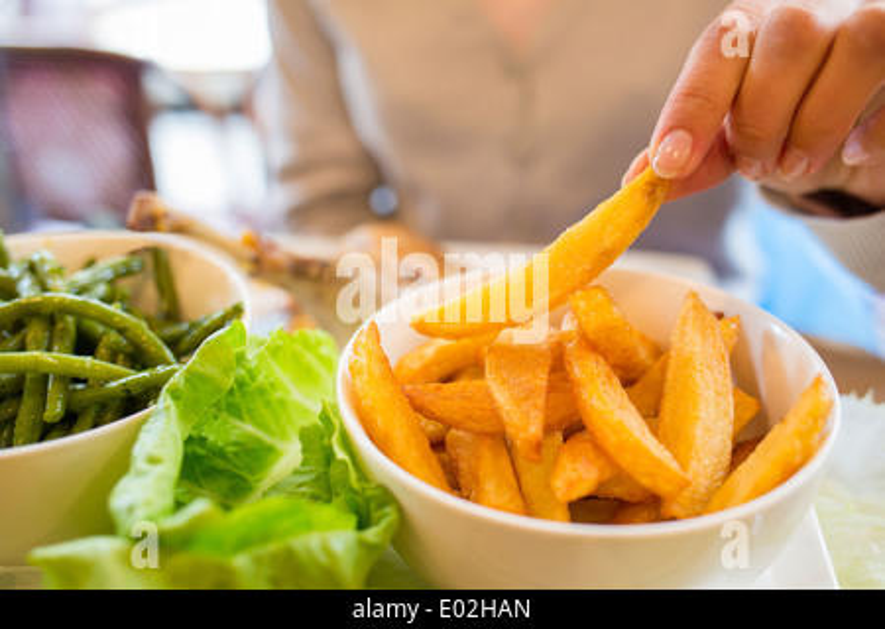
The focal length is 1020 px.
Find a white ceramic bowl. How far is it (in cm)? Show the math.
Pixel: (610, 549)
Edge pixels: (406, 517), (834, 427)
Apparent span = sqrt((834 - 406)^2 + (517 - 427)^2) = 437 px
True span ≈ 10.9 cm
Distance from the camera = focal length * true span / apparent span = 1020 * 10.9 / 437 = 25.4 cm
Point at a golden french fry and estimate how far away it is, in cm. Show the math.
Pixel: (551, 268)
Edge pixels: (427, 335), (667, 189)
Apparent span = sqrt((667 - 427)^2 + (335 - 189)^2) = 281 px
True span ≈ 7.9 cm
Distance from the camera = focal length * true span / apparent span = 1020 * 7.9 / 281 = 28.7 cm
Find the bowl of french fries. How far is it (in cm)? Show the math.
Pixel: (590, 419)
Edge pixels: (339, 403), (834, 435)
Apparent span = sqrt((834 - 339)^2 + (435 - 403)^2) = 496 px
True span ≈ 13.5 cm
Distance from the camera = focal length * true span / apparent span = 1020 * 13.5 / 496 = 27.8 cm
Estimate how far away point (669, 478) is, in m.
0.252
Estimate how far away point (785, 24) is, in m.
0.303
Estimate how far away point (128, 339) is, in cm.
33.9
